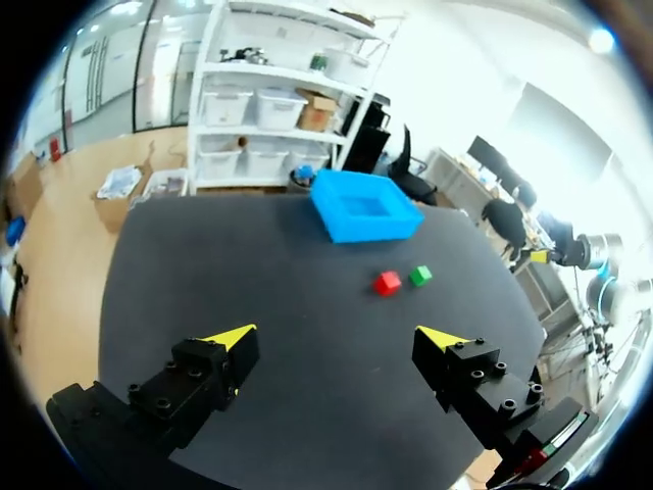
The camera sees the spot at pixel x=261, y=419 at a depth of 7.2 inches.
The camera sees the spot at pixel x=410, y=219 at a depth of 18.1 inches.
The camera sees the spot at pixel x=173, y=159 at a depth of 60.9 inches.
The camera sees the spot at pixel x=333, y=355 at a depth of 10.5 inches.
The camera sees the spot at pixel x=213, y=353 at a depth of 2.5 inches.
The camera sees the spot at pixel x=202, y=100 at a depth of 34.9 inches.
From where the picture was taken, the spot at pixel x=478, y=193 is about 95.6 inches away.
